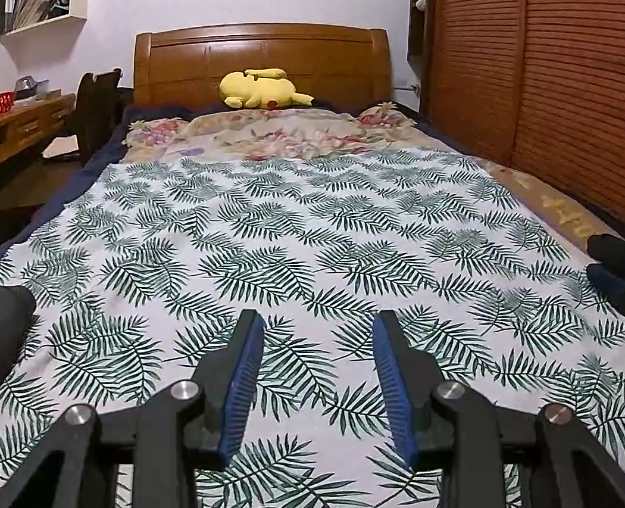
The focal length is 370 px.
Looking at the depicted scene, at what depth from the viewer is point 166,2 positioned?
5.158 feet

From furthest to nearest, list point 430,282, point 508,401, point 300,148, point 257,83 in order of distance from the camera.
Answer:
point 257,83 → point 300,148 → point 430,282 → point 508,401

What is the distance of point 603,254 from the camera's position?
1.563ft

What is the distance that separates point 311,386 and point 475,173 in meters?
0.77

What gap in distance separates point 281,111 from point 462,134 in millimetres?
855

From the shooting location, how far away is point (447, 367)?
1.377ft

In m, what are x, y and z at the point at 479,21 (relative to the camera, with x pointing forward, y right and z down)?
(1.177, 0.693, -0.948)

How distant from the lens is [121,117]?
1.54m

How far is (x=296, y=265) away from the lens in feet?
2.06

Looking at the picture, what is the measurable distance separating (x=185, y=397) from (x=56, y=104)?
213.9 cm

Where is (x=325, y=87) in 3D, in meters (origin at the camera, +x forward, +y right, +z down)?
(1.878, 0.072, -0.917)

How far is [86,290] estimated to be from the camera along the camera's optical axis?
20.83 inches

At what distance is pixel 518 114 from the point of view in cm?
108.6

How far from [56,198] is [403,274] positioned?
0.94 meters

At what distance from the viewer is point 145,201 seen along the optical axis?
2.715 feet

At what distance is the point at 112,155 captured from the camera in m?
1.20

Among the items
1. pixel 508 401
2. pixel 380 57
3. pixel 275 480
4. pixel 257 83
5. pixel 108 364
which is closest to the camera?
pixel 275 480

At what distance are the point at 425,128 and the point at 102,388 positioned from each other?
160.1cm

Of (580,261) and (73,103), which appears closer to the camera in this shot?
(580,261)

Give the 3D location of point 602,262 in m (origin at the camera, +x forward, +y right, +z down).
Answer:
(0.483, 0.493, 0.025)

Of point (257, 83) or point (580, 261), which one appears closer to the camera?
point (580, 261)

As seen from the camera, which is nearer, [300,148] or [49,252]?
[49,252]

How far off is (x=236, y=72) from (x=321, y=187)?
1092 millimetres
